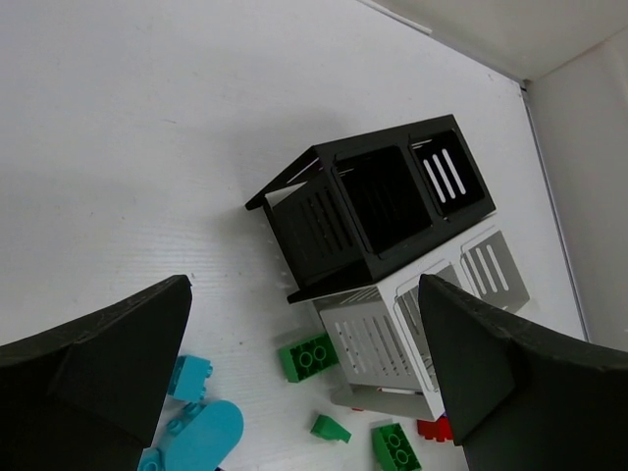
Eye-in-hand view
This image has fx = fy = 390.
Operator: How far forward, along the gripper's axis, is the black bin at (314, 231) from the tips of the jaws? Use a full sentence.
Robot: Along the tool axis, the black bin at (314, 231) sits beyond the tool tip by 12.9 centimetres.
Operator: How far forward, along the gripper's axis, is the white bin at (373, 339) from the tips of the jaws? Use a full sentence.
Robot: Along the tool axis, the white bin at (373, 339) sits beyond the tool tip by 5.4 centimetres.
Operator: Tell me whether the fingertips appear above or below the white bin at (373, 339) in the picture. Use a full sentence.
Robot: In the picture, the fingertips are above the white bin at (373, 339).
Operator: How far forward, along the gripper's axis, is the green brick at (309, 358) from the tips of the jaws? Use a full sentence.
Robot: Along the tool axis, the green brick at (309, 358) sits beyond the tool tip by 5.7 centimetres.
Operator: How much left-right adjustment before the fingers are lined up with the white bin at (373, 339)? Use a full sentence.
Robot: The sideways correction needed to align the end effector with the white bin at (373, 339) is 5.2 centimetres to the right.
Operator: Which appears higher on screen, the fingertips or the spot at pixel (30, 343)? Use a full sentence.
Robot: In the shot, the fingertips appear higher than the spot at pixel (30, 343).
